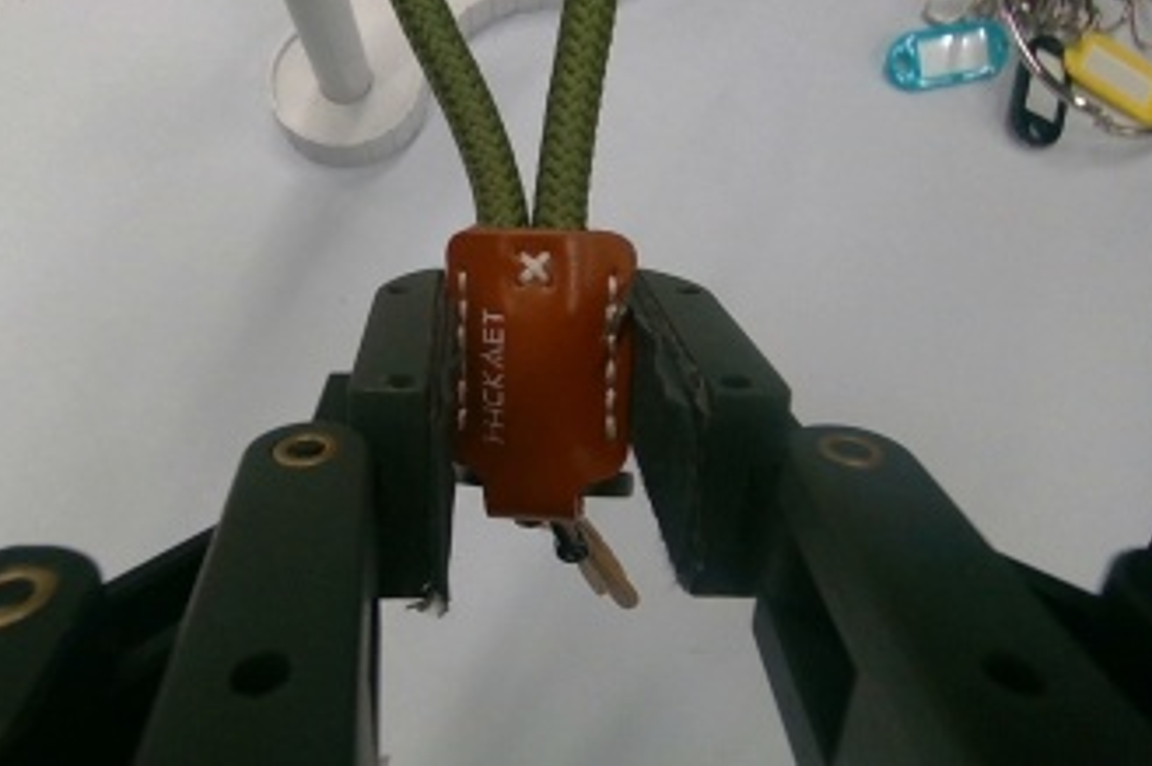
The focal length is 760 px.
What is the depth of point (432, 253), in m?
0.278
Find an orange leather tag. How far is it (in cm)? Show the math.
Position in the image: (537, 281)
Endpoints: (534, 519), (543, 232)
Apparent size = √((543 - 534)² + (519 - 232)²) = 287 px
Physical size ≈ 3.7 cm
Depth = focal length × physical size / apparent size = 760 × 3.7 / 287 = 9.8 cm
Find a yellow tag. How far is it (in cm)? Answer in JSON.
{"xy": [1111, 71], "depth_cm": 28.5}
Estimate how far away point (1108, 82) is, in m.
0.285
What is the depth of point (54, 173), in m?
0.288
